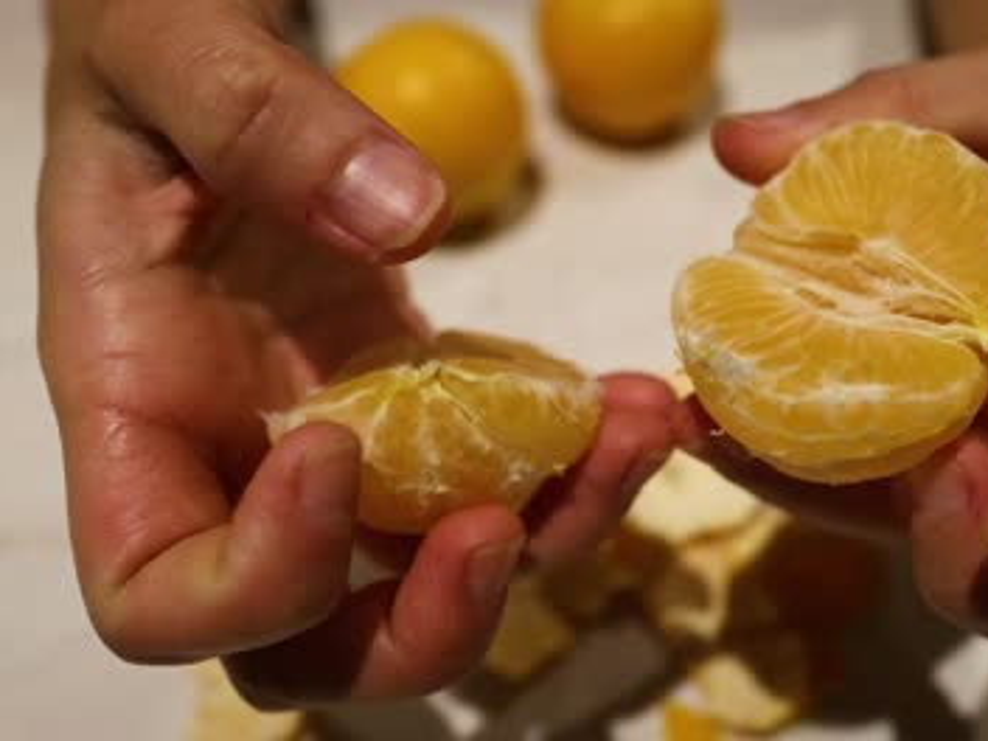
Camera-to-yellow citrus fruit at (860, 304) range? 34.9 centimeters
would the yellow citrus fruit at (860, 304) be more than 3.6 centimeters across yes
